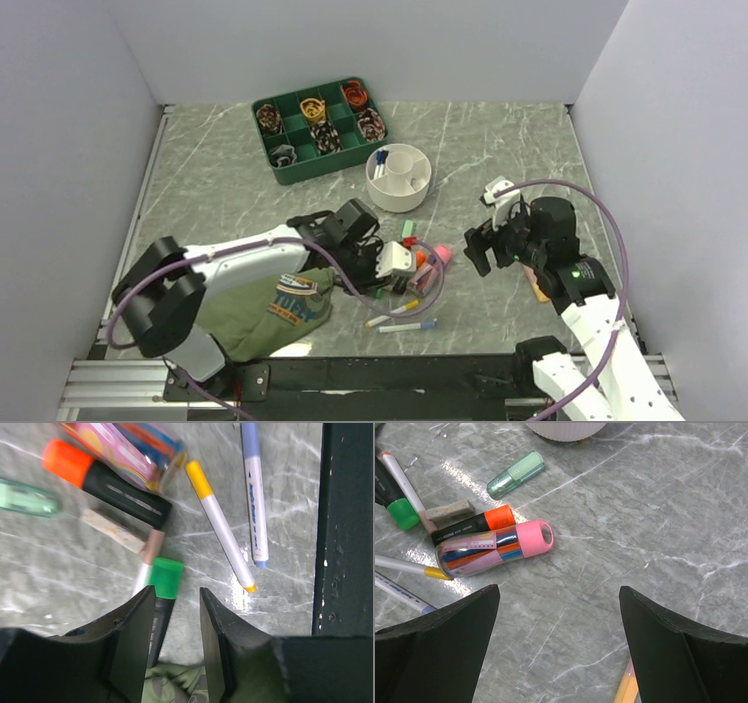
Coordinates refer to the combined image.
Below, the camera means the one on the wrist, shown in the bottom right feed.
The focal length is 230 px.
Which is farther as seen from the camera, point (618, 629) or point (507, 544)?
point (618, 629)

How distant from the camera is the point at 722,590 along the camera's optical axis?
1.054 feet

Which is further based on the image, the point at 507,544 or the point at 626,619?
the point at 507,544

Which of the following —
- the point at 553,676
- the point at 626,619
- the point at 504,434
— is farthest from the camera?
the point at 504,434

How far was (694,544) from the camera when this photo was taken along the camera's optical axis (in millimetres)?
324

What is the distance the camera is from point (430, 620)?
0.087m

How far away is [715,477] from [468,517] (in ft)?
1.176

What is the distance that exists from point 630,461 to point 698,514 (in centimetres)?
12.5

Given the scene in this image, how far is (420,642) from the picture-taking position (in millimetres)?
70

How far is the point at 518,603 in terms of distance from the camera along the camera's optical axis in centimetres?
30.0

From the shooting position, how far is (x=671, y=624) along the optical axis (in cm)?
8.4

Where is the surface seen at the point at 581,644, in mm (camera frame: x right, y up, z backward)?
(20, -109, -301)

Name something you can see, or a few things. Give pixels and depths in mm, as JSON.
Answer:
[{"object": "pink-capped tube", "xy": [494, 548], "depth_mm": 264}, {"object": "mint highlighter", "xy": [515, 475], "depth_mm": 301}]

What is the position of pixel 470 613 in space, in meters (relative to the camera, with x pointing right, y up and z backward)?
(-0.044, -0.024, -0.106)

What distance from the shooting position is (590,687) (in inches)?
11.71

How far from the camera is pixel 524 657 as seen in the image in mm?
295

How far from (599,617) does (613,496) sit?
168mm

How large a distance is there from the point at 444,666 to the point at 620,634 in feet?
0.846
